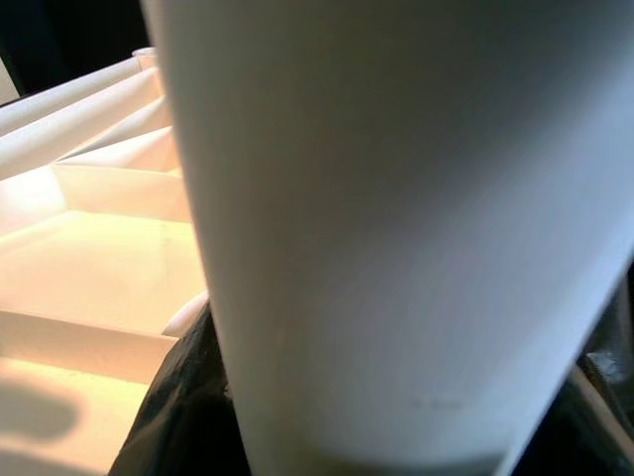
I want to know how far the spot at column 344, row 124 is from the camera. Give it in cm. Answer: 4.1 cm
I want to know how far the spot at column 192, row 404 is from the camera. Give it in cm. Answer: 5.8 cm
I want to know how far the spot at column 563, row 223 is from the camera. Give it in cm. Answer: 4.7 cm
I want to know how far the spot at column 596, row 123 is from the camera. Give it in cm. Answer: 4.2 cm
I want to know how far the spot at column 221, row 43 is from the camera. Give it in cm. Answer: 4.1 cm
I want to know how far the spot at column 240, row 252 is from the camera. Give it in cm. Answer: 5.1 cm
